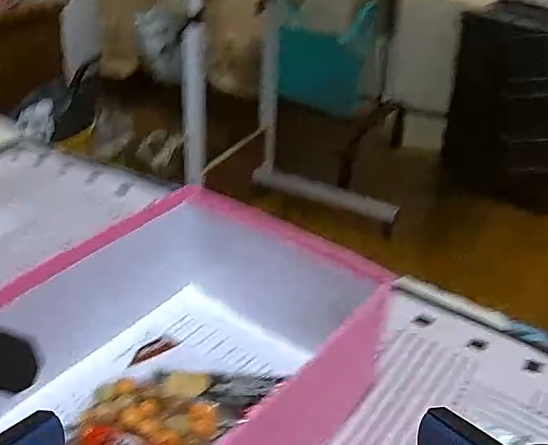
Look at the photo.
(1) Compute the depth difference, pixel <322, 147> minus pixel <496, 408>. Measure in m.
Solution: 1.20
(2) Find the distance between pixel <467, 244> and the camera. Measure in m.
Solution: 1.46
(3) Tell me the distance between pixel <322, 147> and pixel <57, 63>. Measure in m.
Solution: 0.74
(4) As seen in the photo, which lies farther from the camera: pixel <57, 63> or pixel <329, 260>?
Solution: pixel <57, 63>
(5) Depth estimate for pixel <349, 239>, please. Measure in m.
Solution: 1.45
(6) How far is it from pixel <329, 260> over to pixel <367, 215>, in m?
Solution: 1.05
(7) Range to pixel <367, 215>, in m?
Solution: 1.48
